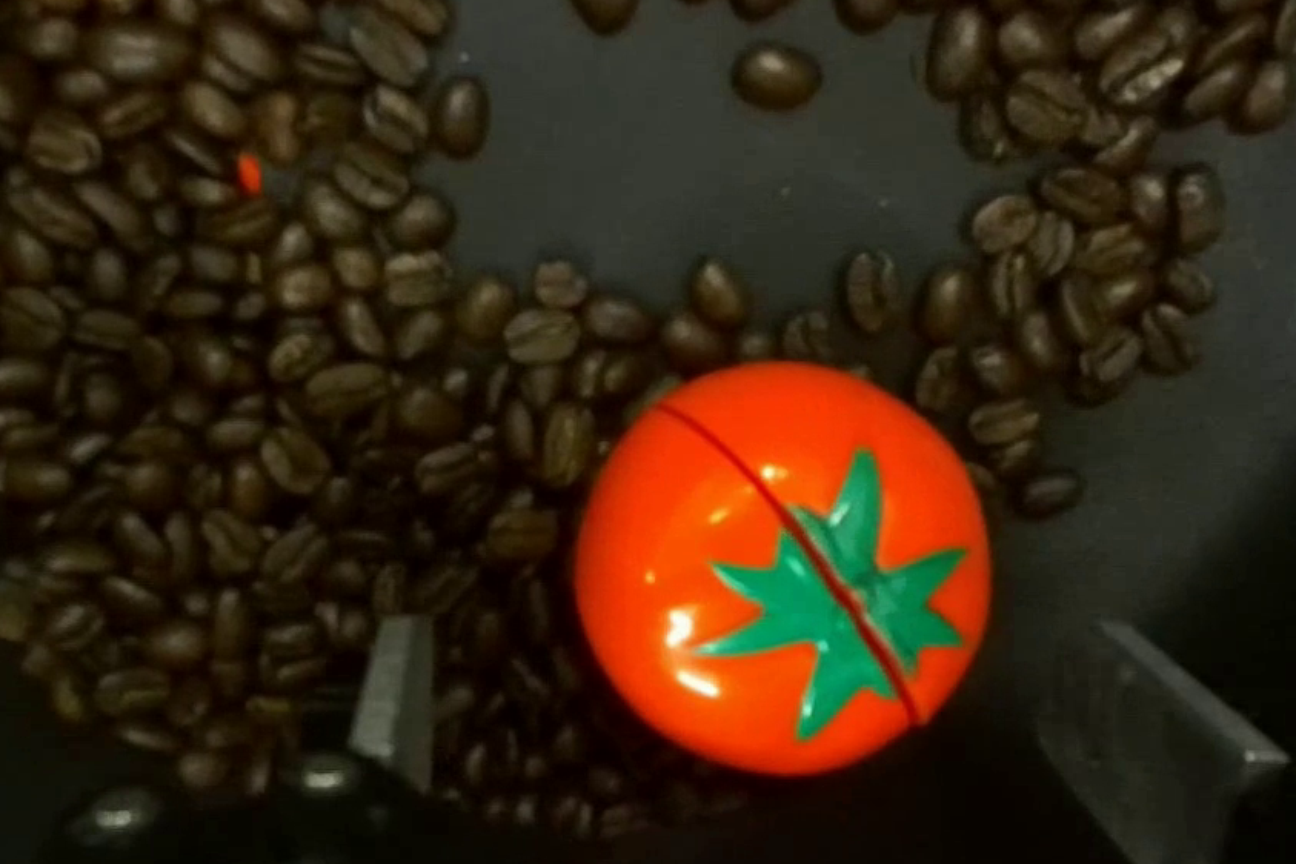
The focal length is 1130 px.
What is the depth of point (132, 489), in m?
0.17
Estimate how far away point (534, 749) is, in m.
0.20
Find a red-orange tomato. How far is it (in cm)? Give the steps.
Location: (786, 529)
Opposite edges: (594, 493), (976, 646)
Size in the image = √((976 − 594)² + (646 − 493)²) = 412 px
True size ≈ 5.9 cm
Depth = focal length × true size / size in the image = 1130 × 5.9 / 412 = 16.2 cm
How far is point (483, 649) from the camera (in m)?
0.19
